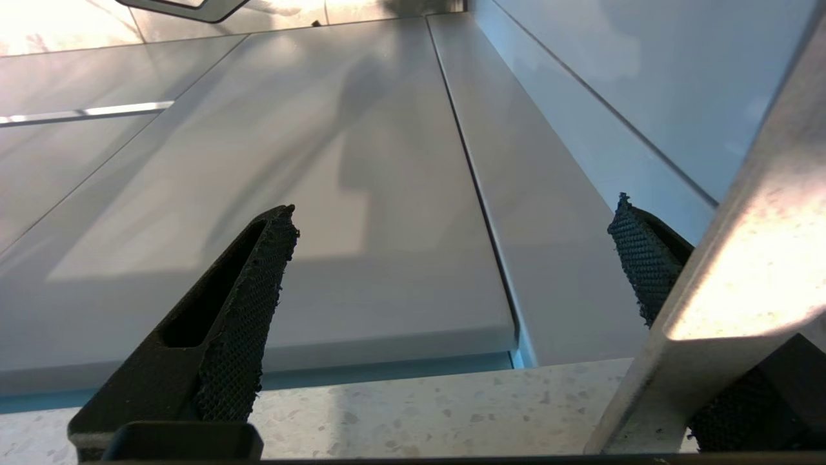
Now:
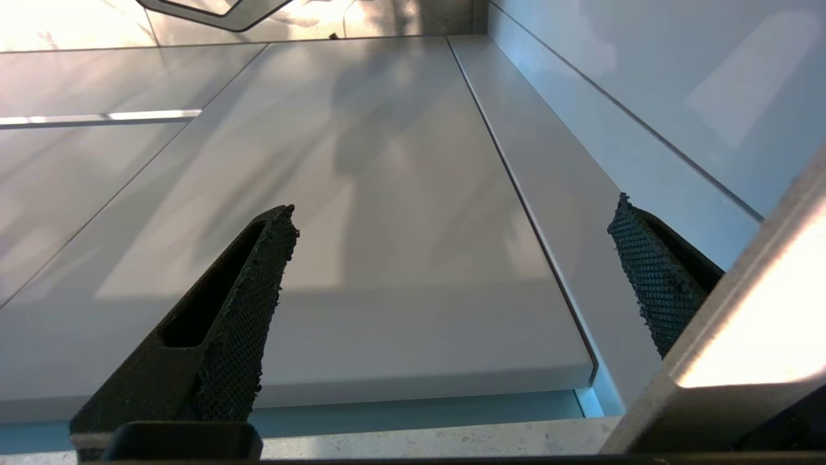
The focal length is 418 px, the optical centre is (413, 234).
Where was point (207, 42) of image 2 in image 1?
[192, 37]
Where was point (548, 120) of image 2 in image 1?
[514, 94]
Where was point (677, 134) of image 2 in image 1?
[616, 95]
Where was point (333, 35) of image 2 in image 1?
[315, 22]
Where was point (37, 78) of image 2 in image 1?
[24, 79]
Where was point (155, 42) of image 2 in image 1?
[141, 40]
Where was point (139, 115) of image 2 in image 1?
[114, 110]
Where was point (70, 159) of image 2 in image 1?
[42, 154]
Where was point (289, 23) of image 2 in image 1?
[271, 13]
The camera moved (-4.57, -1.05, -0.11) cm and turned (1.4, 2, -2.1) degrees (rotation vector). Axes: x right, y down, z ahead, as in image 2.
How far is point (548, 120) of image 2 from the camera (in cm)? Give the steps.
In image 1: (514, 94)
Lens distortion: small
With the camera's turn undone = (514, 94) rotated by (-1.4, -2, 2.1) degrees = (503, 110)
Disparity in x = 503 − 548 = -45 px
Pixels from centre = 503 − 413 = 90 px
Depth = (focal length × move right − pixels from centre × move ahead) ÷ disparity = (418 × (-4.57) − 90 × (-0.11)) ÷ (-45) = (-1910.26 − (-9.9)) ÷ (-45) = -1900.36 ÷ (-45) = 42.2 cm
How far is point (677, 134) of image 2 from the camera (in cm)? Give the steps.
In image 1: (616, 95)
Lens distortion: small
With the camera's turn undone = (616, 95) rotated by (-1.4, -2, 2.1) degrees = (601, 115)
Disparity in x = 601 − 677 = -76 px
Pixels from centre = 601 − 413 = 188 px
Depth = (focal length × move right − pixels from centre × move ahead) ÷ disparity = (418 × (-4.57) − 188 × (-0.11)) ÷ (-76) = (-1910.26 − (-20.68)) ÷ (-76) = -1889.58 ÷ (-76) = 24.9 cm
